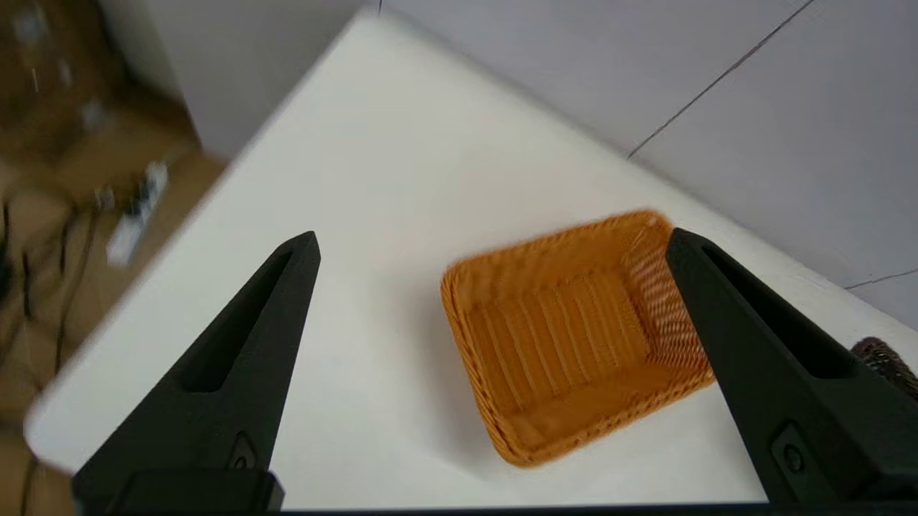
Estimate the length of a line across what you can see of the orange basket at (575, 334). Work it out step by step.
Physical size ≈ 19.6 cm
Opposite edges: (548, 235), (607, 432)
Size in pixels = √((607 - 548)² + (432 - 235)²) = 206 px
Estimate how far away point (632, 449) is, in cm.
52.0
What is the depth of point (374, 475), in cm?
43.1
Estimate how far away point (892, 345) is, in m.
0.71
